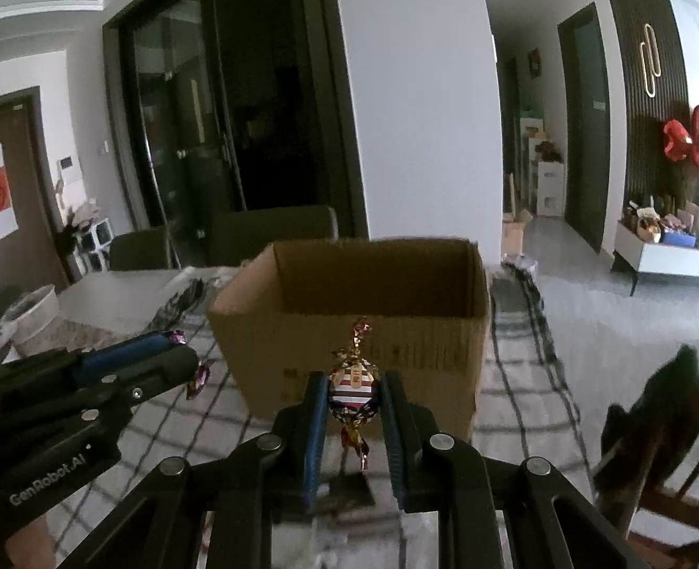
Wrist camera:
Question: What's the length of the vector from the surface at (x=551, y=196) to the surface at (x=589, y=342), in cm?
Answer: 212.5cm

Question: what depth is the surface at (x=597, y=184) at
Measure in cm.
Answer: 207.9cm

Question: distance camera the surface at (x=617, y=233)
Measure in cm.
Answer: 166.2cm

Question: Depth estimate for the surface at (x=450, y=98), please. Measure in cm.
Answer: 108.0cm

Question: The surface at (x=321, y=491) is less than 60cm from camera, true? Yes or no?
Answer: yes

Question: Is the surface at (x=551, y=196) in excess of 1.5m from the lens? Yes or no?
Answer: yes

